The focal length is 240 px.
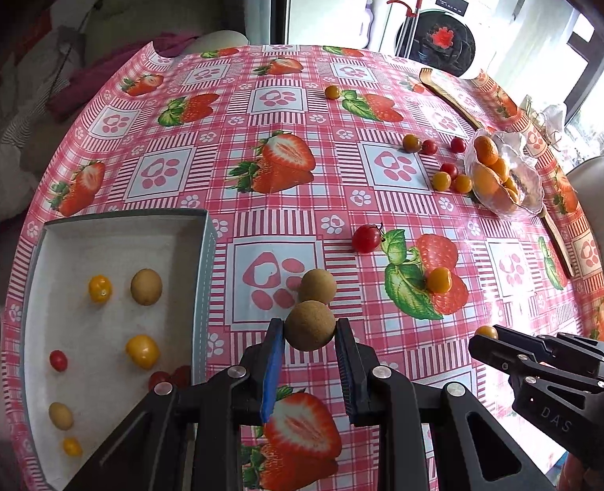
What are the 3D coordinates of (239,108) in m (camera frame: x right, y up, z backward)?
(-0.081, 0.178, -0.273)

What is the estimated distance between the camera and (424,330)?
0.549 ft

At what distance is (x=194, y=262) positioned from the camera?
0.179 m

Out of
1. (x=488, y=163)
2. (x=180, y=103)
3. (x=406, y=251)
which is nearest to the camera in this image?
(x=406, y=251)

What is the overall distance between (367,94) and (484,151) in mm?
189

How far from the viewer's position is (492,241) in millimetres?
210

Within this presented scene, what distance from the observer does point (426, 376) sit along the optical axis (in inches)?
5.95

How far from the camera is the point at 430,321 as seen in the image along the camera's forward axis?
0.171 metres

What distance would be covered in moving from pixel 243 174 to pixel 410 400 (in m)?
0.220

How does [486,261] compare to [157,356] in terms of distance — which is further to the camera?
[486,261]

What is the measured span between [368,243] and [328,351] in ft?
0.279

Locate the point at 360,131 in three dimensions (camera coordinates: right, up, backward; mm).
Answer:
(67, 136, -262)

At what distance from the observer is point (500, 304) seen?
0.586ft

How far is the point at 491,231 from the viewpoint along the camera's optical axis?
0.216m

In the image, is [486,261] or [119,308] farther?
[486,261]

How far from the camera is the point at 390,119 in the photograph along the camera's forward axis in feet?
0.924

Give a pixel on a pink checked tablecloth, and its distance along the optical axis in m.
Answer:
[268,182], 0.217 m

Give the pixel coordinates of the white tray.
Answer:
(109, 237)

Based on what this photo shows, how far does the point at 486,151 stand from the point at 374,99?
0.571 feet
